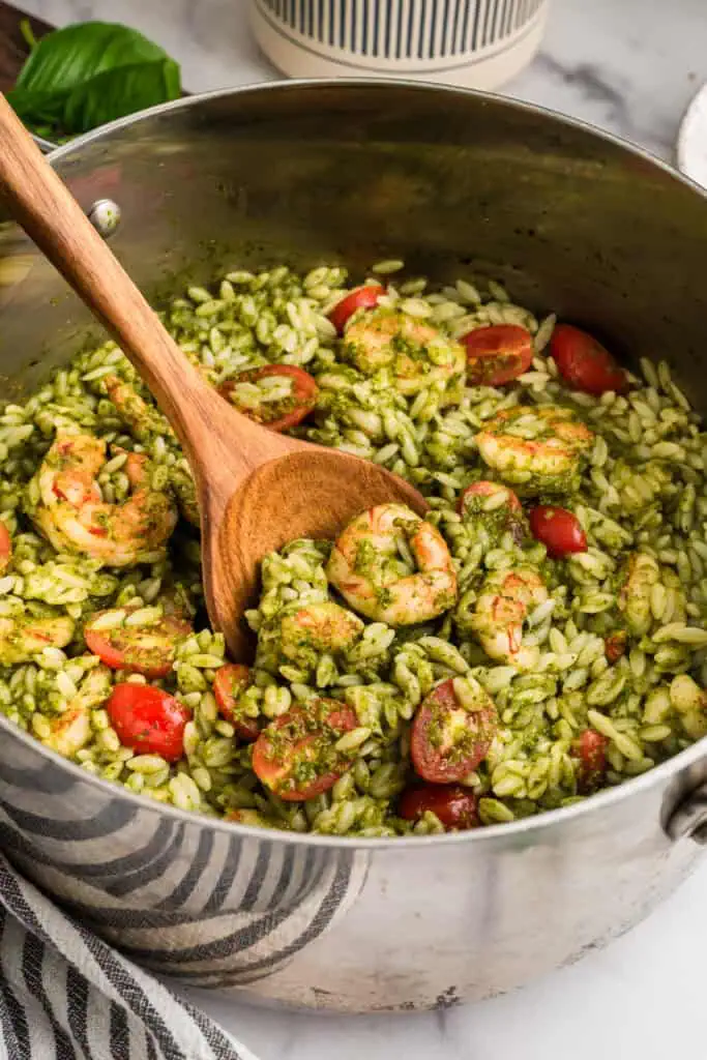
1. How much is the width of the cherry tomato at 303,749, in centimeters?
2.1 cm
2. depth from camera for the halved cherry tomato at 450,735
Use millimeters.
I'd estimate 494 mm.
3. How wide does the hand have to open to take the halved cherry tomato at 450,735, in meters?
Somewhere near 0.019 m.
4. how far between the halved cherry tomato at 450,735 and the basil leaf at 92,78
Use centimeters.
Just about 24.6 cm.
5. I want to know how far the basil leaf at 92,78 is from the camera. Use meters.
0.626 m or so.
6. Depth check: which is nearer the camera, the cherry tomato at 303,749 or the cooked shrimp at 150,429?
The cherry tomato is nearer the lens.
